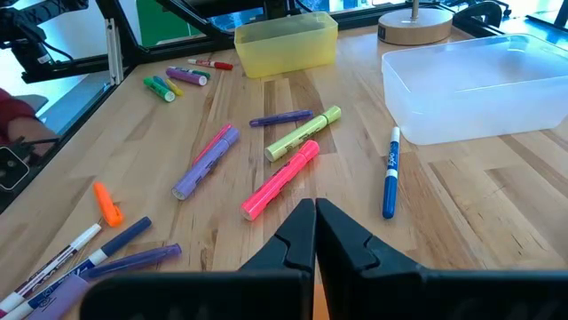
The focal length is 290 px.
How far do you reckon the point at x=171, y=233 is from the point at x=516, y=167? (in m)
0.344 metres
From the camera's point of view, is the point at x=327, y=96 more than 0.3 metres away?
yes
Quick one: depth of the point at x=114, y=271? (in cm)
24.7 centimetres
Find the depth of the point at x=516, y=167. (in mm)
279 millimetres
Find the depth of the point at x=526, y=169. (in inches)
10.9 inches
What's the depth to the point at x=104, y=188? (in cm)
33.2 centimetres
